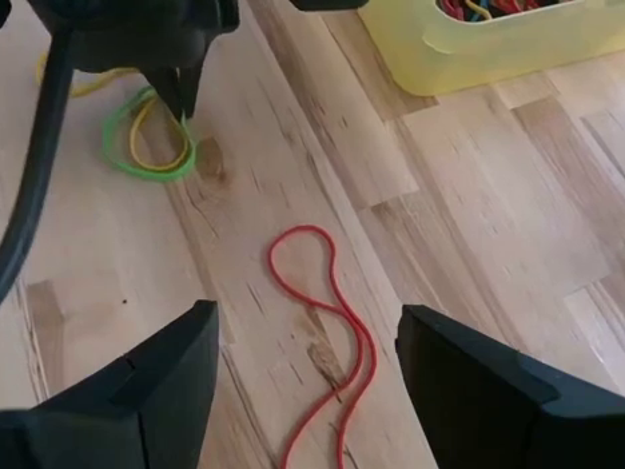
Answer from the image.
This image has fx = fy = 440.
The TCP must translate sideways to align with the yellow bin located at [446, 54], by 8.3 cm right.
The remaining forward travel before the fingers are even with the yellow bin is 15.8 cm.
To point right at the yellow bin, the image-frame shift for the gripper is up.
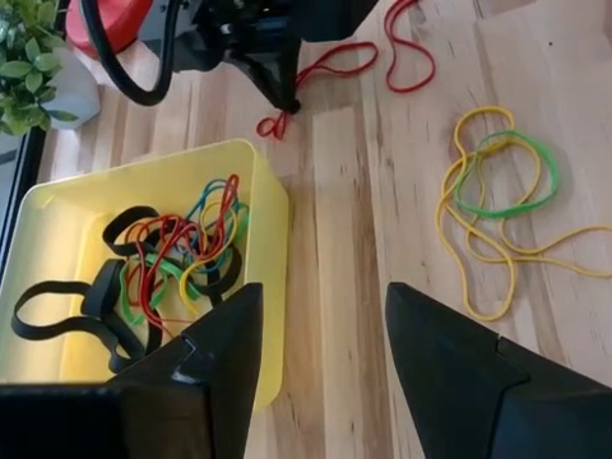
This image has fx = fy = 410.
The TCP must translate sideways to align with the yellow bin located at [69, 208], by 23.7 cm left.
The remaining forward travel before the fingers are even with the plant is 30.9 cm.
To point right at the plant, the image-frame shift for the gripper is up.
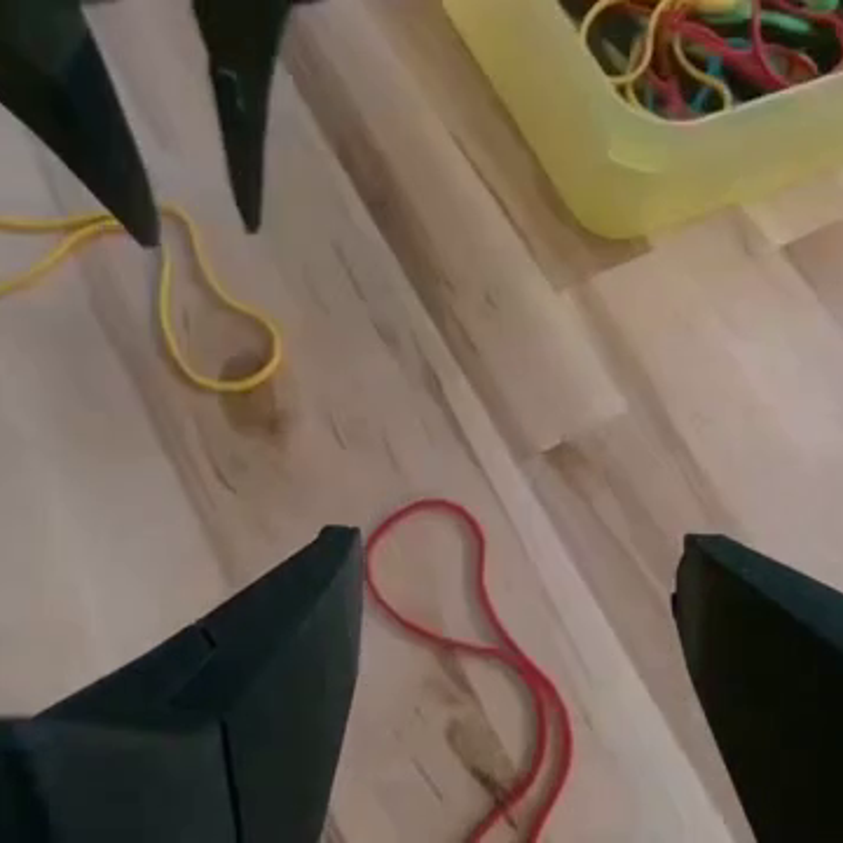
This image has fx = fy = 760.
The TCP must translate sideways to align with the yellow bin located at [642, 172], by 4.6 cm right.
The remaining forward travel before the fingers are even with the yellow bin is 14.7 cm.
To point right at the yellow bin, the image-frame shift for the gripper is up.
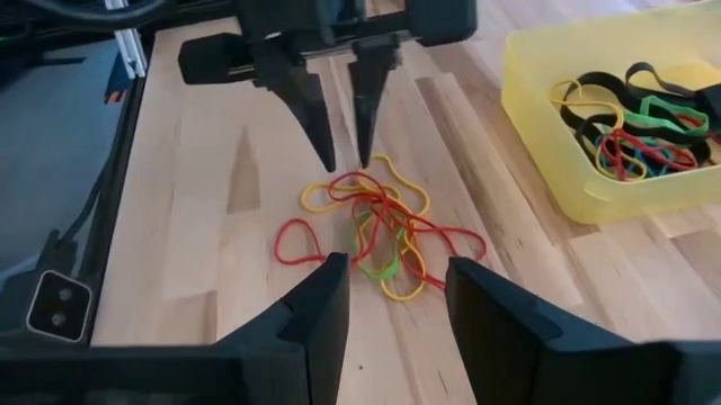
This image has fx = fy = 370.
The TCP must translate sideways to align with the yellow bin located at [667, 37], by 29.3 cm right.
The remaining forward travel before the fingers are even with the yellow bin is 30.8 cm.
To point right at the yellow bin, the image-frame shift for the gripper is up.
